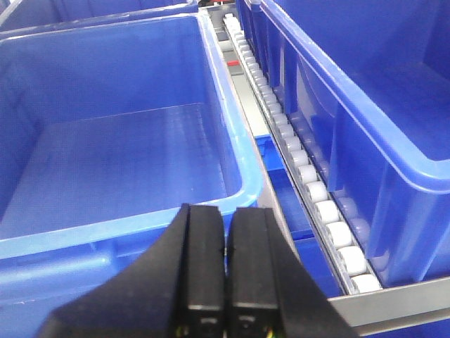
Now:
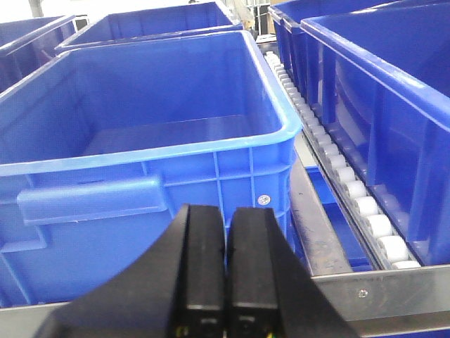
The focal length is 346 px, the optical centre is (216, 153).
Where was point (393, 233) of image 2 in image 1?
[353, 243]
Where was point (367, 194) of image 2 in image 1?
[328, 198]
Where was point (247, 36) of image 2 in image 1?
[202, 22]
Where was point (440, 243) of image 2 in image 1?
[397, 266]
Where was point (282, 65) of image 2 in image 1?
[243, 34]
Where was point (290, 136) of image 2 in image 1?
[251, 201]
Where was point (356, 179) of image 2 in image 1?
[317, 179]
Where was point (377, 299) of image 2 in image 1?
hidden
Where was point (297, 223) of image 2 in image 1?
hidden
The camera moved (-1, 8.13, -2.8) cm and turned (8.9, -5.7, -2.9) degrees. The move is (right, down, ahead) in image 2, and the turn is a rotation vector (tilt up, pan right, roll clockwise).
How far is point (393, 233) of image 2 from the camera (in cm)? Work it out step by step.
Match in image 1: (353, 243)
Lens distortion: small
Corrected for the turn = (353, 243) rotated by (-8.9, 5.7, 2.9) degrees = (397, 318)
Parallax in y = 318 - 233 = 85 px
Pixels from centre = 318 - 153 = 165 px
Depth = (focal length × move down - pixels from centre × move ahead) / parallax = (346 × 8.13 - 165 × (-2.8)) / 85 = (2812.98 - (-462)) / 85 = 3274.98 / 85 = 38.5 cm
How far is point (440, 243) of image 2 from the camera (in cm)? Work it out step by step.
Match in image 1: (397, 266)
Lens distortion: small
Corrected for the turn = (397, 266) rotated by (-8.9, 5.7, 2.9) degrees = (450, 350)
Parallax in y = 350 - 243 = 107 px
Pixels from centre = 350 - 153 = 197 px
Depth = (focal length × move down - pixels from centre × move ahead) / parallax = (346 × 8.13 - 197 × (-2.8)) / 107 = (2812.98 - (-551.6)) / 107 = 3364.58 / 107 = 31.4 cm
